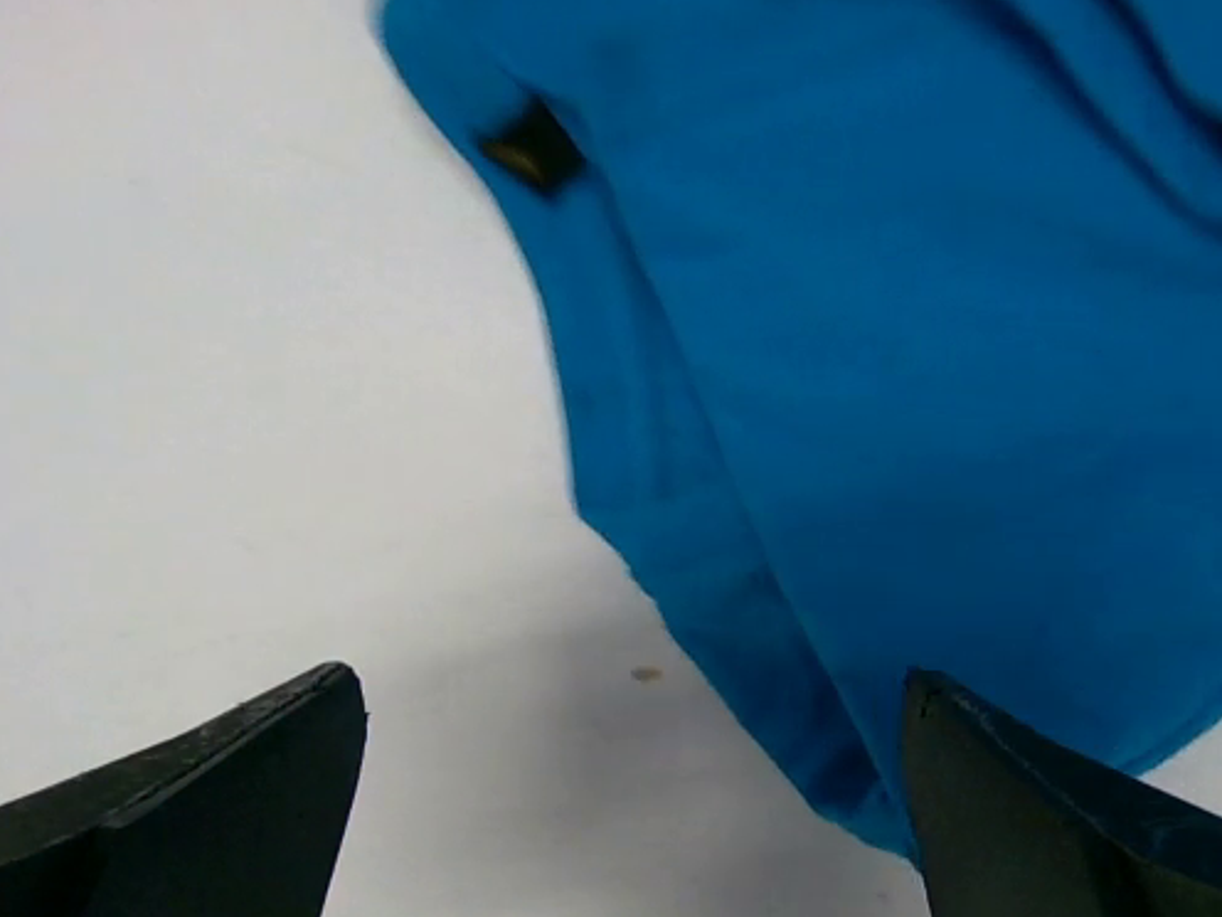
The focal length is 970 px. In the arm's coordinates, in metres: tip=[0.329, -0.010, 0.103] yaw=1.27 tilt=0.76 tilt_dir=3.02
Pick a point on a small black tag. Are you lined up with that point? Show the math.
Small black tag: pixel (535, 146)
Spot straight below the gripper: (698, 608)
Gap right in the picture ≈ -0.029 m
Gap up in the picture ≈ 0.097 m
Picture right, in the arm's axes = (cos(yaw), sin(yaw)) = (cos(1.27), sin(1.27)) = (0.296, 0.955)
Picture up, in the arm's axes = (-sin(yaw), cos(yaw)) = (-0.955, 0.296)
Move = gap right * picture right + gap up * picture up = -0.029 * (0.296, 0.955) + 0.097 * (-0.955, 0.296) = (-0.101, 0.001) m
New position = tip + move = (0.329, -0.010) + (-0.101, 0.001) = (0.228, -0.009) m
Distance to move = sqrt((-0.101)^2 + 0.001^2) = 0.101 m
Lined up (within 0.02 m)? 0.101 >= 0.02, so no
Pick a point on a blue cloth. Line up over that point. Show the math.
Blue cloth: pixel (1011, 324)
Spot straight below the gripper: (698, 608)
Gap right in the picture ≈ 0.066 m
Gap up in the picture ≈ 0.062 m
Picture right, in the arm's axes = (cos(yaw), sin(yaw)) = (cos(1.27), sin(1.27)) = (0.296, 0.955)
Picture up, in the arm's axes = (-sin(yaw), cos(yaw)) = (-0.955, 0.296)
Move = gap right * picture right + gap up * picture up = 0.066 * (0.296, 0.955) + 0.062 * (-0.955, 0.296) = (-0.040, 0.081) m
New position = tip + move = (0.329, -0.010) + (-0.040, 0.081) = (0.289, 0.071) m
Distance to move = sqrt((-0.040)^2 + 0.081^2) = 0.090 m
Lined up already (within 0.02 m)? 0.090 >= 0.02, so no
